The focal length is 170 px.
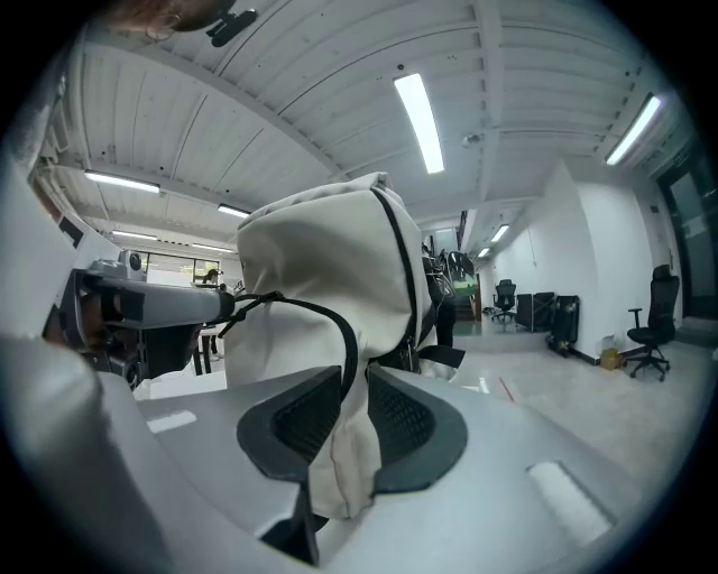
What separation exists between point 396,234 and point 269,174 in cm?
284.4

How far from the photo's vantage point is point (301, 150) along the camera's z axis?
1581mm

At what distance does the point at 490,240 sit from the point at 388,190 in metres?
5.33

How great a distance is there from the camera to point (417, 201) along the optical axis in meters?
3.04

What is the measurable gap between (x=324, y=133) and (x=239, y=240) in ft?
7.05

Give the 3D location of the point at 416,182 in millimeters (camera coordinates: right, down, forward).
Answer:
(1004, -1708, 2471)

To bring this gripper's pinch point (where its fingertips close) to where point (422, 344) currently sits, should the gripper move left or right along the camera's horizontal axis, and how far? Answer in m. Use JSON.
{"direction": "right", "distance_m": 0.083}

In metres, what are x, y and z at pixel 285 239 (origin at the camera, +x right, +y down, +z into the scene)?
(-0.074, -0.047, 0.166)

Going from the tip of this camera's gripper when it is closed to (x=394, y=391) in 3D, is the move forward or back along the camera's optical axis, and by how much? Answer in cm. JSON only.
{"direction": "back", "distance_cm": 2.7}

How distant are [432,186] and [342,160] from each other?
5.243 ft

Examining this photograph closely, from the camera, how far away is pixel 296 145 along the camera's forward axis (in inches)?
58.78

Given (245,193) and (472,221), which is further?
(472,221)

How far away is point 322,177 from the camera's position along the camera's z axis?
232.3cm

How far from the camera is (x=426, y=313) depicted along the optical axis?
173 mm

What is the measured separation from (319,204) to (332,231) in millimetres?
29

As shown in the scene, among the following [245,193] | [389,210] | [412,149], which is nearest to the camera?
[389,210]

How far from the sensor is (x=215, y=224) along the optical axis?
3154mm

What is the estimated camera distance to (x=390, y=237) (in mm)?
129

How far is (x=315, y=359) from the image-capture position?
144 mm

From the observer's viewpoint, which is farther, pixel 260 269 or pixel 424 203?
pixel 424 203

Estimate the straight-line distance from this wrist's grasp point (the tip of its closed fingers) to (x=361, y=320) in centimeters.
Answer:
4.9

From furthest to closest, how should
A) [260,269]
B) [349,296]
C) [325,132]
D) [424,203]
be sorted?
[424,203] → [325,132] → [260,269] → [349,296]

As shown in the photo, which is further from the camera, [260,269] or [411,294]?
[260,269]

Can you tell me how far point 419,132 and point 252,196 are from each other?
2779 mm

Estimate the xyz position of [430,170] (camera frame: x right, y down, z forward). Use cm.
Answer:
(85.6, -132.0, 164.9)

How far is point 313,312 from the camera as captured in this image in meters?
0.15

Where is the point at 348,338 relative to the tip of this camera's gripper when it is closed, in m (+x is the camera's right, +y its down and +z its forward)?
(0.000, -0.009, 0.029)
